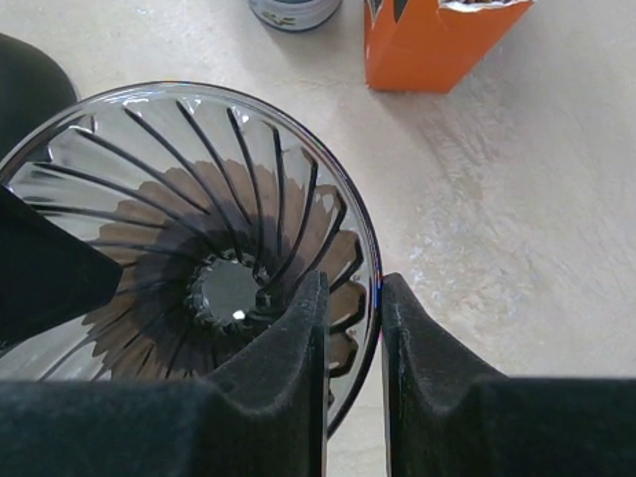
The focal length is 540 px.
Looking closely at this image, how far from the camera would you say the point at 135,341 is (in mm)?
194

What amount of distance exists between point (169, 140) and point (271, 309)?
7.3cm

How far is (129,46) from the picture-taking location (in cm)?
34.8

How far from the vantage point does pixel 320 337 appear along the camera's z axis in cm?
9.8

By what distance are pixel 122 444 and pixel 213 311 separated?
18.0cm

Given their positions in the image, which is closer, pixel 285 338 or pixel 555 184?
pixel 285 338

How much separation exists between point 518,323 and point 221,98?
0.825 ft

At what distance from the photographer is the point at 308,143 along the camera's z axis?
0.17 m

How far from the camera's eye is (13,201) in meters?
0.14

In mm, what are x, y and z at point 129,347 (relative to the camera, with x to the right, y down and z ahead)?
(-65, 37, 193)

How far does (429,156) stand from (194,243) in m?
0.19

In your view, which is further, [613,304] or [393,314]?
[613,304]

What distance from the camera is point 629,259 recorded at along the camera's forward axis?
0.34 metres

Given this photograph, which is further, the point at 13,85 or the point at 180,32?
the point at 180,32

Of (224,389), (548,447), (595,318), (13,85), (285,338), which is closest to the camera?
(548,447)

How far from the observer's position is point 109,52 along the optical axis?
348mm

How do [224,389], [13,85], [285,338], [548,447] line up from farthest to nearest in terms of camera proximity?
[13,85] > [285,338] > [224,389] > [548,447]

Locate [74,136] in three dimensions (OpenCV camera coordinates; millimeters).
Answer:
(-77, -33, 177)

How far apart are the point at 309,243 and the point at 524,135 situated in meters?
0.22

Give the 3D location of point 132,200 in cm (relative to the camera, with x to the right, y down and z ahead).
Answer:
(-6.4, -1.4, 19.3)

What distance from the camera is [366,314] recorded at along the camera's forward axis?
0.16 meters

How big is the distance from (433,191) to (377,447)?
165mm

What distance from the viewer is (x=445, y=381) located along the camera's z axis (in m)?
0.08
